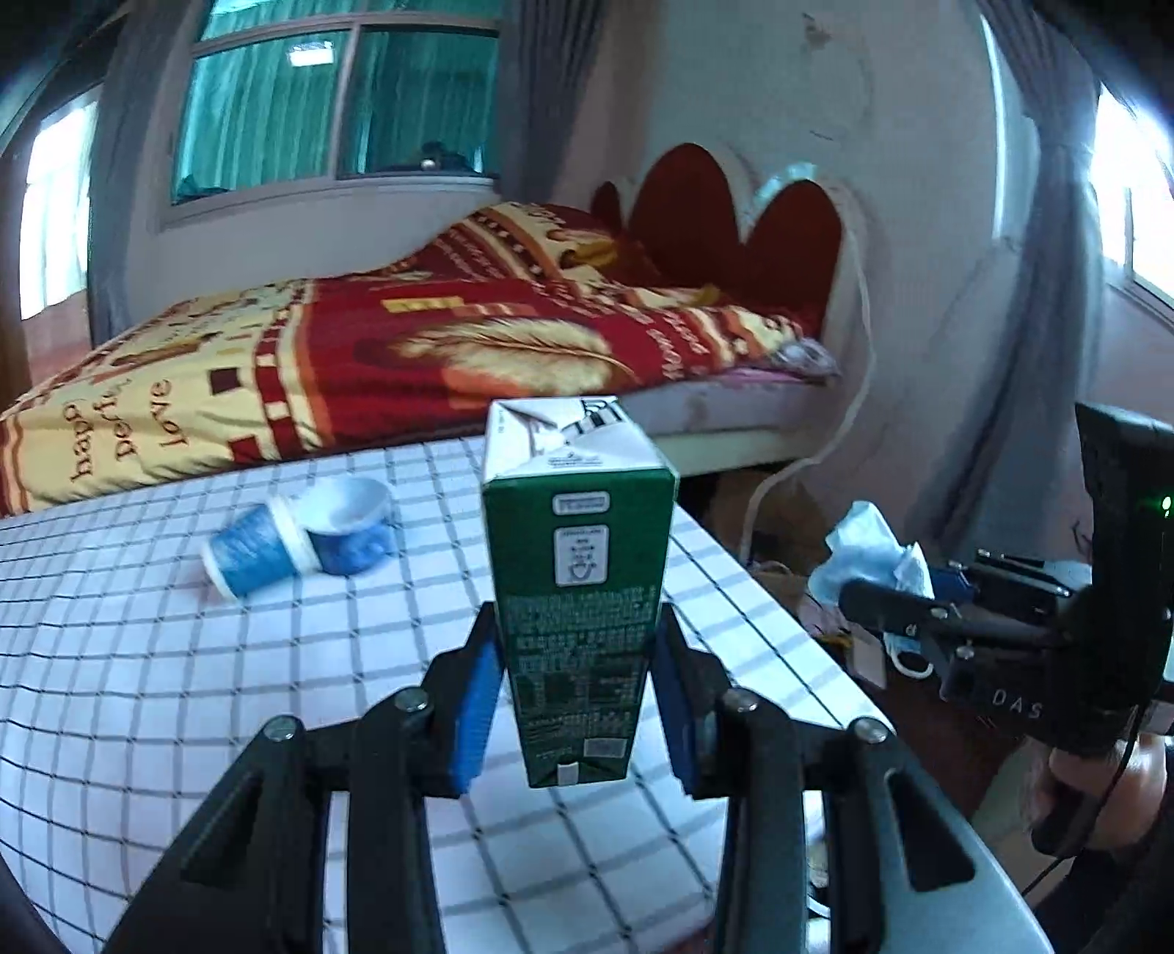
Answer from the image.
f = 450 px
Input: Putting the blue paper cup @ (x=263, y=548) into the spot the black grid currently occupies means moving it which way in the image, left or right?
Output: right
Input: If a pointer landed on the blue paper cup when it was meant for the black grid, which direction would correct it, left or right?
Output: right
Input: If objects in the photo were listed from top to bottom, which of the blue paper cup or the black grid would come later?
Output: the black grid
Input: Moving straight at a fixed speed, which of the black grid or the blue paper cup would take the camera fewer seconds to touch?
Output: the black grid
